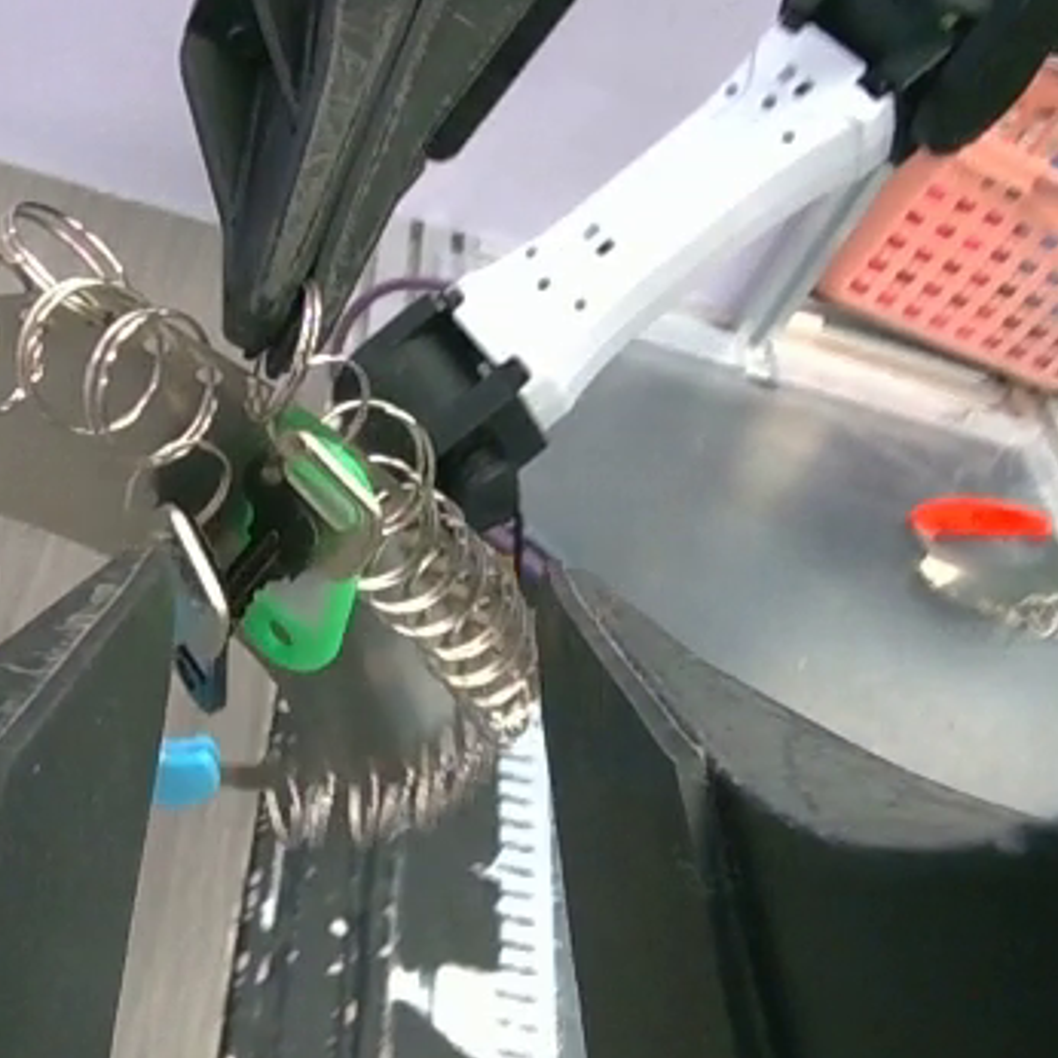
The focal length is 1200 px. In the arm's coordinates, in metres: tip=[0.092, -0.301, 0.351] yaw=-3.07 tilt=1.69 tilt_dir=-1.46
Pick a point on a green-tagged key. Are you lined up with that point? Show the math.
Green-tagged key: pixel (307, 551)
Spot straight below the gripper: below the picture
Error right in the picture ≈ 0.000 m
Error up in the picture ≈ 0.029 m
Picture right, in the arm's axes = (cos(yaw), sin(yaw)) = (cos(-3.07), sin(-3.07)) = (-0.997, -0.072)
Picture up, in the arm's axes = (-sin(yaw), cos(yaw)) = (0.072, -0.997)
Move = error right × picture right + error up × picture up = 0.000 × (-0.997, -0.072) + 0.029 × (0.072, -0.997) = (0.002, -0.029) m
Goal = tip + move = (0.092, -0.301) + (0.002, -0.029) = (0.094, -0.330) m
Length of the move = √(0.002² + (-0.029)²) = 0.029 m
Lined up (within 0.02 m)? 0.029 ≥ 0.02, so no
